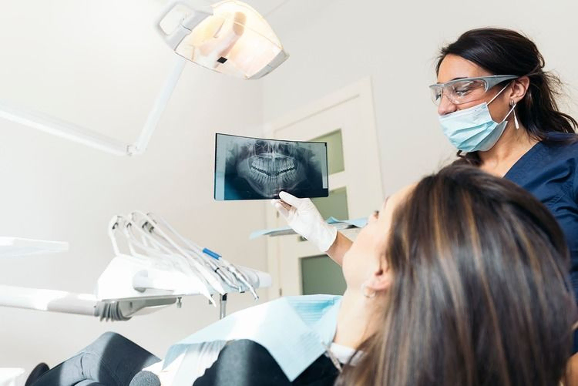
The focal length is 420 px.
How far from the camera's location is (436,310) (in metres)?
0.56

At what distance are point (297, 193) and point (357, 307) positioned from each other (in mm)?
593

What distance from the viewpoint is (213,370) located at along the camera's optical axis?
2.34 ft

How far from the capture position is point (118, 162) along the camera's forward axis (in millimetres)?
1952

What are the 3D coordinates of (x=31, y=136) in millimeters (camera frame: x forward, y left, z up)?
(1718, 1058, 231)

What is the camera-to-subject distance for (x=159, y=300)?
4.55ft

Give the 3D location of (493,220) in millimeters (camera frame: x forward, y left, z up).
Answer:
(590, -289, -39)

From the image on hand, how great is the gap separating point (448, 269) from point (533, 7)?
162 centimetres

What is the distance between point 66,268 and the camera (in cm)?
173

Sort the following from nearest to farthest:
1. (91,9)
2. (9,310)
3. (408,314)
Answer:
(408,314)
(9,310)
(91,9)

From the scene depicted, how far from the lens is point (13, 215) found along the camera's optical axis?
63.9 inches

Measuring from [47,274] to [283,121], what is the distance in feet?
5.12

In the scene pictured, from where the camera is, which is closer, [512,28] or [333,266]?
[512,28]

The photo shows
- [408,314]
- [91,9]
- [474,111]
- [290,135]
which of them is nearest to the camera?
[408,314]

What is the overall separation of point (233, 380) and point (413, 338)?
0.99 feet

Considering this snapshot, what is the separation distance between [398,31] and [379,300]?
70.8 inches

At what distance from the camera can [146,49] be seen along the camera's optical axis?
2.25 m

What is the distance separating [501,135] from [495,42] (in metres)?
0.25

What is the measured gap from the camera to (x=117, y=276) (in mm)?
1271

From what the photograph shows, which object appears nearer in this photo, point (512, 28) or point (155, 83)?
point (512, 28)

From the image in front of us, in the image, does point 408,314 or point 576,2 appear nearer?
point 408,314

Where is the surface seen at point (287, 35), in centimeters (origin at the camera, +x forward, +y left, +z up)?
(274, 1, 103)

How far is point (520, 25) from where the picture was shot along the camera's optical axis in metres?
1.73
